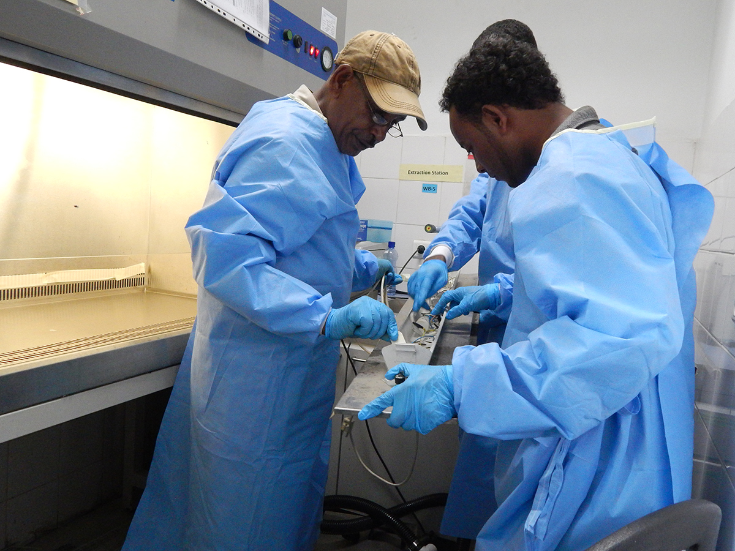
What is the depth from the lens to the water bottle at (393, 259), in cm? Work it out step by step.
Edges: (390, 241), (389, 296)
True span across the line of sight ~ 32.0 cm
Apparent span = sqrt((390 - 389)**2 + (296 - 241)**2) = 55 px
Focal length ~ 480 px
Distance from the camera = focal length * true span / apparent span = 480 * 32.0 / 55 = 279.3 cm
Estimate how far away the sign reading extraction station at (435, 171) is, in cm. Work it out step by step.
Edges: (399, 172), (463, 173)
True span across the line of sight ~ 36.8 cm
Apparent span = sqrt((463 - 399)**2 + (173 - 172)**2) = 64 px
Distance from the camera = focal length * true span / apparent span = 480 * 36.8 / 64 = 276.0 cm
